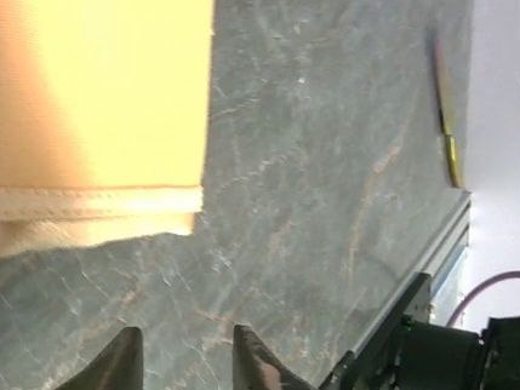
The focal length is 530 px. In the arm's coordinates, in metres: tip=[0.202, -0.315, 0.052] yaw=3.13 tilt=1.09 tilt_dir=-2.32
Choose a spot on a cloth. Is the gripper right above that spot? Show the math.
Cloth: pixel (79, 55)
Where the gripper would land: (85, 317)
Gap right in the image ~ -0.025 m
Gap up in the image ~ 0.074 m
Image right, in the arm's axes = (cos(yaw), sin(yaw)) = (cos(3.13), sin(3.13)) = (-1.000, 0.012)
Image up, in the arm's axes = (-sin(yaw), cos(yaw)) = (-0.012, -1.000)
Move = gap right * image right + gap up * image up = -0.025 * (-1.000, 0.012) + 0.074 * (-0.012, -1.000) = (0.024, -0.074) m
Goal = tip + move = (0.202, -0.315) + (0.024, -0.074) = (0.226, -0.389) m
Distance to move = sqrt(0.024**2 + (-0.074)**2) = 0.078 m
Lined up (within 0.02 m)? 0.078 >= 0.02, so no
